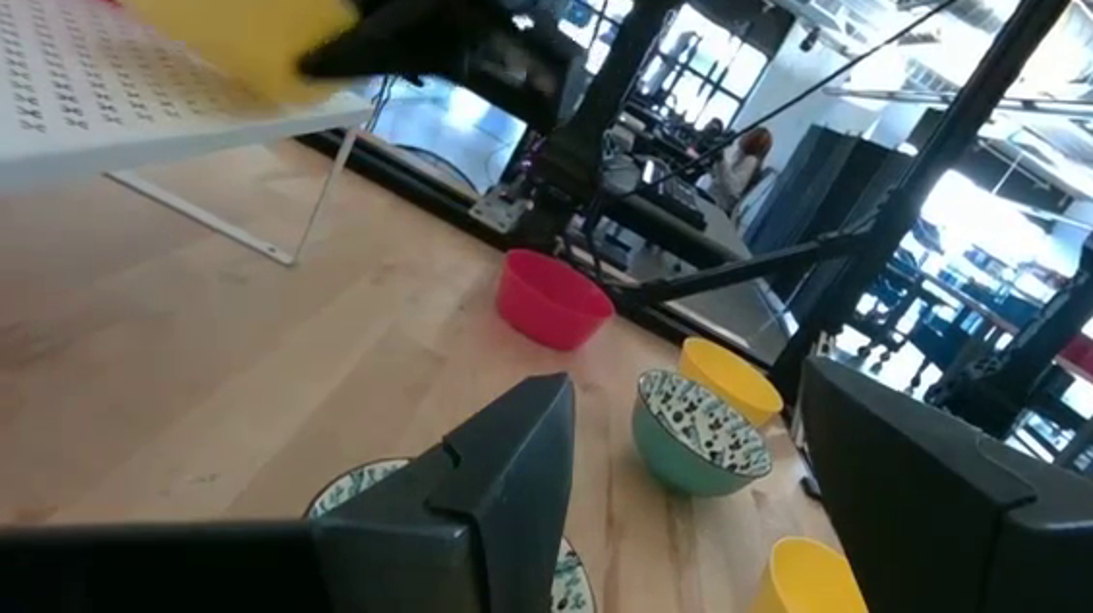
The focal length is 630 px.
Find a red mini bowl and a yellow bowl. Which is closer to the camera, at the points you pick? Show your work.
Red mini bowl: at (556, 306), depth ≈ 55.5 cm
Yellow bowl: at (809, 584), depth ≈ 40.5 cm
Comparison: 40.5 < 55.5
Answer: yellow bowl
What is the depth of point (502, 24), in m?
0.31
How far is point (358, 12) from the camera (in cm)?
28.2
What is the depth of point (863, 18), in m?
4.89
